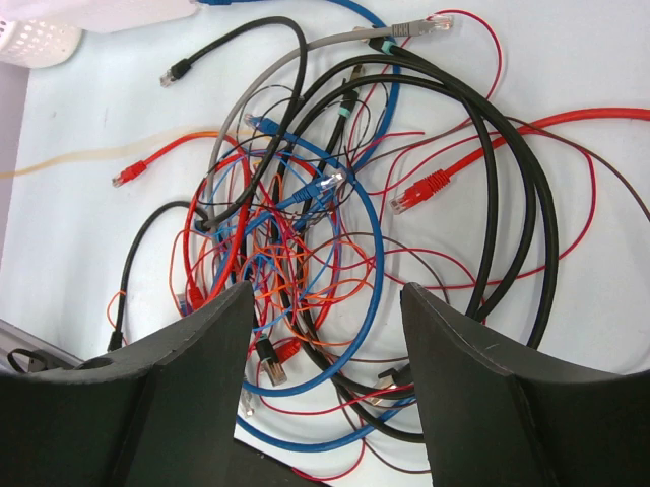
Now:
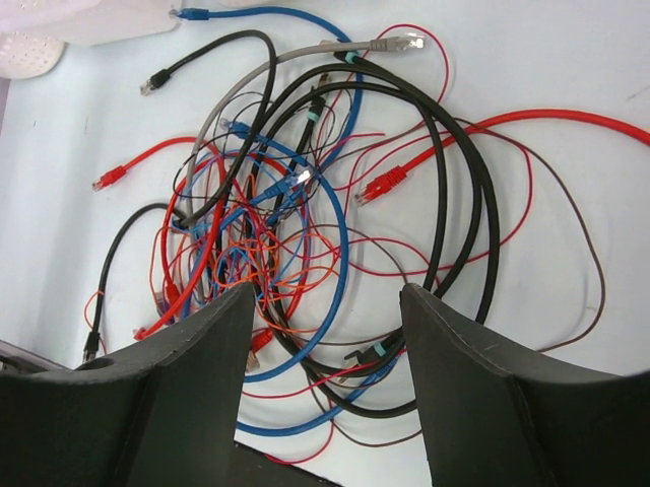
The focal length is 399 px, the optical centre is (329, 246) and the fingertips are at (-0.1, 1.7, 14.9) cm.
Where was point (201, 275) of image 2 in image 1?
[226, 280]
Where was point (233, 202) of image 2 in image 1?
[259, 206]
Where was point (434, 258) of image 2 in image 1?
[482, 273]
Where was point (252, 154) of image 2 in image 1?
[279, 154]
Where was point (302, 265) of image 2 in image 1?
[332, 275]
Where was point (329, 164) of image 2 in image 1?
[363, 166]
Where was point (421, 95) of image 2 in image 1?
[468, 91]
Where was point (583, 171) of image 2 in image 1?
out of view
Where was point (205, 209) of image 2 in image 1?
[229, 212]
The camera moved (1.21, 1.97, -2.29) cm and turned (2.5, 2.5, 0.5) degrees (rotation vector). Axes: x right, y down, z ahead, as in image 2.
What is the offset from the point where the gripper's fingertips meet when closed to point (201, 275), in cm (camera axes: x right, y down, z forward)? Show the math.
Same point in image 1: (226, 280)
Lens distortion: small
Without the rotation = (226, 280) rotated by (-2.5, -2.5, -0.5) degrees = (207, 299)
Disparity in y = 299 - 275 = 24 px
Pixels from centre = 299 - 246 = 53 px
Depth = (focal length · move down - pixels from centre · move ahead) / disparity = (399 · 1.97 - 53 · (-2.29)) / 24 = (786.03 - (-121.37)) / 24 = 907.4 / 24 = 37.8 cm
Right of the camera = (x - centre x) · depth / focal length = (201 - 329) · 37.8 / 399 = -12.1 cm
Down from the camera = (y - centre y) · depth / focal length = (275 - 246) · 37.8 / 399 = 2.7 cm
From the fingertips = (right, down, depth) - fingertips = (-12.1, 2.7, 37.8) - (-0.1, 1.7, 14.9) = (-12.0, 1.0, 22.9) cm
If I closed now, would that point be between the fingertips? no
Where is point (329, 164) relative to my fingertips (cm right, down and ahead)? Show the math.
Same point in image 1: (363, 166)
Lens distortion: small
Without the rotation = (363, 166) rotated by (-2.5, -2.5, -0.5) degrees = (345, 184)
Disparity in y = 184 - 164 = 20 px
Pixels from centre = 184 - 246 = -62 px
Depth = (focal length · move down - pixels from centre · move ahead) / disparity = (399 · 1.97 - (-62) · (-2.29)) / 20 = (786.03 - 141.98) / 20 = 644.05 / 20 = 32.2 cm
Right of the camera = (x - centre x) · depth / focal length = (329 - 329) · 32.2 / 399 = 0.0 cm
Down from the camera = (y - centre y) · depth / focal length = (164 - 246) · 32.2 / 399 = -6.6 cm
From the fingertips = (right, down, depth) - fingertips = (0.0, -6.6, 32.2) - (-0.1, 1.7, 14.9) = (0.1, -8.3, 17.3) cm
If I closed now, would that point be between the fingertips? no
